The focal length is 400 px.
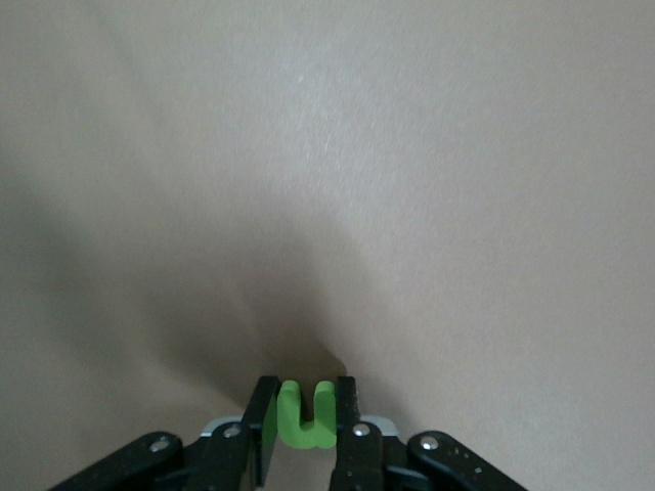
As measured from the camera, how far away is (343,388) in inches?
5.86

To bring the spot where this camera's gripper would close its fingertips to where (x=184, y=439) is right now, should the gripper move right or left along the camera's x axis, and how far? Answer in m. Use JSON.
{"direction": "left", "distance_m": 0.048}

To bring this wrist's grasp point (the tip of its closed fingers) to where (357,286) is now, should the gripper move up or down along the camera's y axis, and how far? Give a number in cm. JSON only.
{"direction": "up", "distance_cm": 4.8}

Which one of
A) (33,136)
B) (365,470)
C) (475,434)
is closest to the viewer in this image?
(365,470)

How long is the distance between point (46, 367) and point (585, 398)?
21.9cm

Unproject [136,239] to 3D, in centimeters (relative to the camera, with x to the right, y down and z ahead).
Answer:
(-7.3, -0.4, 14.8)

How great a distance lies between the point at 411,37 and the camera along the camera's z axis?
0.493ft

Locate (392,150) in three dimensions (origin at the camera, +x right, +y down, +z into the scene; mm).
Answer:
(24, -38, 153)

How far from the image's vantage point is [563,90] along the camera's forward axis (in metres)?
0.157

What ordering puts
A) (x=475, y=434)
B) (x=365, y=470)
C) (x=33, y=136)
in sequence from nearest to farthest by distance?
(x=365, y=470) < (x=33, y=136) < (x=475, y=434)

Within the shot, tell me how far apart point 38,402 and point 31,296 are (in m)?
0.041

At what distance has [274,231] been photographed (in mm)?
152

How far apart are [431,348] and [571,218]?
7.8 centimetres

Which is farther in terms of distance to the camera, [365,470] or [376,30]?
[376,30]

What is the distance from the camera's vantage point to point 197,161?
0.148 metres

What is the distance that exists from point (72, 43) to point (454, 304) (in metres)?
0.173

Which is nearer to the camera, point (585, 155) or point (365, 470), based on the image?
point (365, 470)

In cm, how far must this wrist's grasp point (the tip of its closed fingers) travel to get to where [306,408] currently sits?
0.5

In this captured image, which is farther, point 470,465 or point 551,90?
point 551,90

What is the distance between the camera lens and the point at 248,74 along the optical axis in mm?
147

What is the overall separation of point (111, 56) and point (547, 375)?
8.35 inches

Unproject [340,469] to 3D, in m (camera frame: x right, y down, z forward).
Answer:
(0.002, 0.052, 0.093)

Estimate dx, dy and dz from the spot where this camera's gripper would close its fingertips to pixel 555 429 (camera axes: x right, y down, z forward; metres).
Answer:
(0.107, 0.015, 0.004)

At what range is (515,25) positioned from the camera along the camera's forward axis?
153 millimetres

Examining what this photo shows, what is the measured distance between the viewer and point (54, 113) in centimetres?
14.2

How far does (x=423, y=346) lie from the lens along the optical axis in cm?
16.1

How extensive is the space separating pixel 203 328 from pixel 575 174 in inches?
6.34
